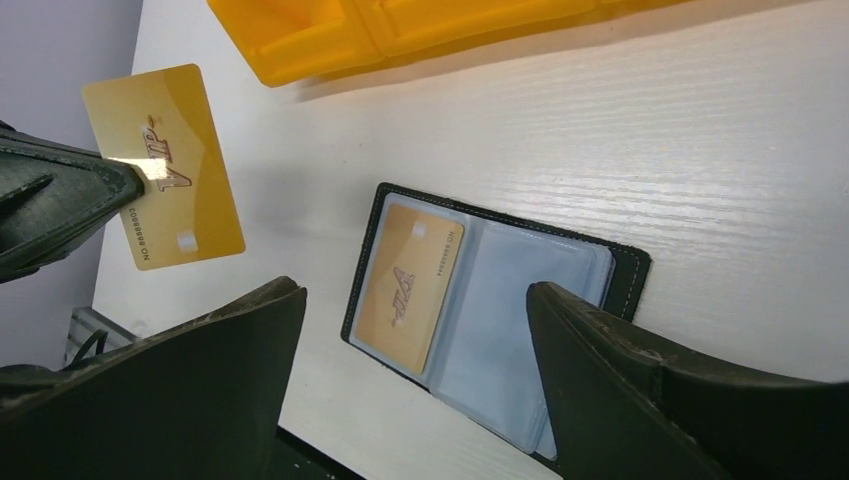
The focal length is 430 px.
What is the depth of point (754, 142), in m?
0.164
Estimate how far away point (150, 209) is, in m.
0.196
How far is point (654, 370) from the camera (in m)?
0.073
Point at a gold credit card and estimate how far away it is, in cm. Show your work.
Location: (148, 107)
Endpoints: (139, 75), (188, 262)
Apparent size = √((188 − 139)² + (262 − 75)²) = 193 px
Physical size ≈ 8.5 cm
Depth = focal length × physical size ÷ apparent size = 430 × 8.5 ÷ 193 = 18.9 cm
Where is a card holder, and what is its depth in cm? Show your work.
Location: (455, 257)
Endpoints: (462, 412), (515, 218)
Apparent size = √((515 − 462)² + (412 − 218)²) = 201 px
Physical size ≈ 10.3 cm
Depth = focal length × physical size ÷ apparent size = 430 × 10.3 ÷ 201 = 22.0 cm
